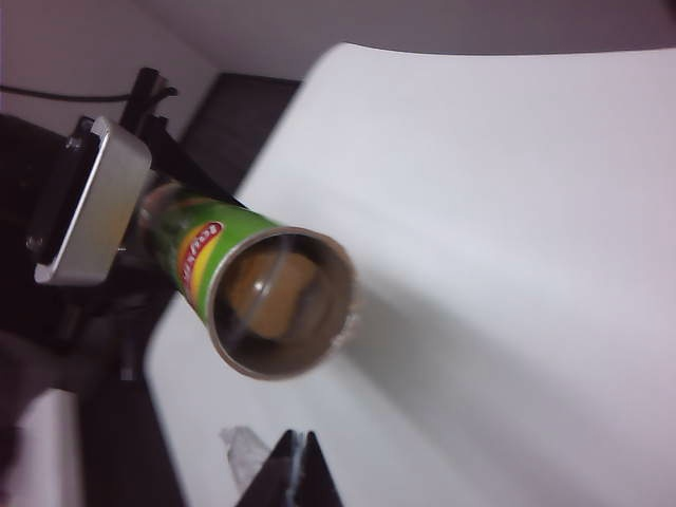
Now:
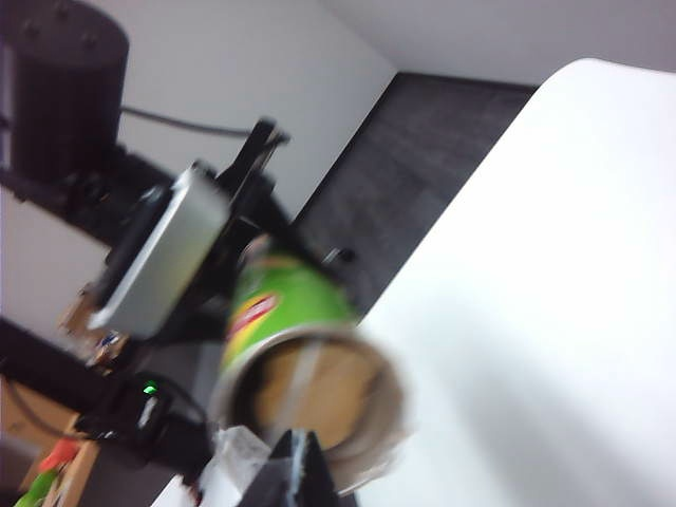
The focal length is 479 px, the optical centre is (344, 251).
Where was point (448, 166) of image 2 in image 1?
hidden
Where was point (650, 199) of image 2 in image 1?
[395, 147]
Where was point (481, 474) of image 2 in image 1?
[273, 400]
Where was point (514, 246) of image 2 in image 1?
[303, 202]
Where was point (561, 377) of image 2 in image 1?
hidden
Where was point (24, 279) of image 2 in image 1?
out of view
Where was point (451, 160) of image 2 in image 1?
hidden
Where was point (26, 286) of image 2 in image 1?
out of view
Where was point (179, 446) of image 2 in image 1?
out of view
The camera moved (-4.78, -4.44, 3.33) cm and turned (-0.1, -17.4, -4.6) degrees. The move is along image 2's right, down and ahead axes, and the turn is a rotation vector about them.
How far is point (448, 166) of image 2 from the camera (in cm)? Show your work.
In image 1: hidden, so can't triangulate
Depth by eye: about 217.2 cm
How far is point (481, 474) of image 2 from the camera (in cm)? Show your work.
In image 1: (273, 400)
Lens distortion: small
With the camera's turn undone = (273, 400) rotated by (0.1, 17.4, 4.6) degrees = (408, 398)
Disparity in y = 398 - 474 = -76 px
Pixels from centre = 398 - 251 = 147 px
Depth = (focal length * move down - pixels from centre * move ahead) / disparity = (479 * (-4.44) - 147 * 3.33) / (-76) = (-2126.76 - 489.51) / (-76) = -2616.27 / (-76) = 34.4 cm
